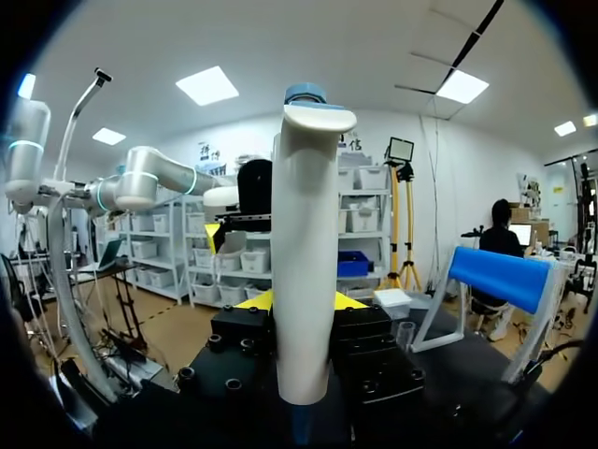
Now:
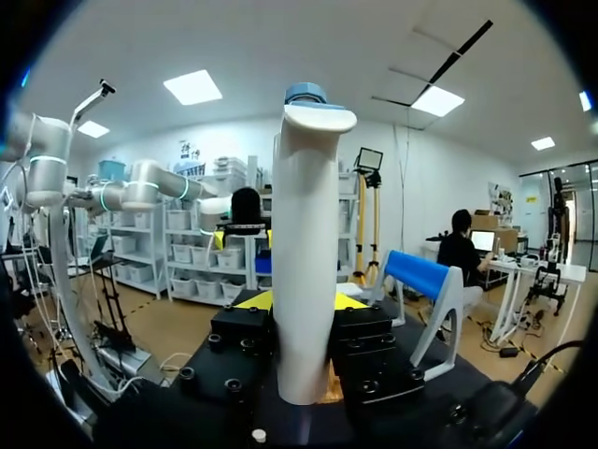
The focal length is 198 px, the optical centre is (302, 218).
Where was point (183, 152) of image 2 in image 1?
[203, 153]
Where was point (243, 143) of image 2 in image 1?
[264, 141]
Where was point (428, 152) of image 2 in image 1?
[456, 142]
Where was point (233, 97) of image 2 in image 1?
[249, 94]
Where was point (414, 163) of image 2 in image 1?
[443, 154]
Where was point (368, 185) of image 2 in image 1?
[399, 179]
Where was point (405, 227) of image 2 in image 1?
[439, 223]
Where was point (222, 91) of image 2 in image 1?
[238, 88]
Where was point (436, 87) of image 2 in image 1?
[460, 71]
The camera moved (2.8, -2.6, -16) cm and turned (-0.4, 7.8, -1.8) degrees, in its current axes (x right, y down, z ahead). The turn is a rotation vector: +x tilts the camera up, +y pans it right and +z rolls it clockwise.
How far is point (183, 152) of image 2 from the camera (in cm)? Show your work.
In image 1: (203, 153)
Lens distortion: too large to triangulate
Depth: about 257.1 cm
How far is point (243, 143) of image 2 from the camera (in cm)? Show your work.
In image 1: (264, 141)
Lens distortion: too large to triangulate
Depth: about 259.9 cm
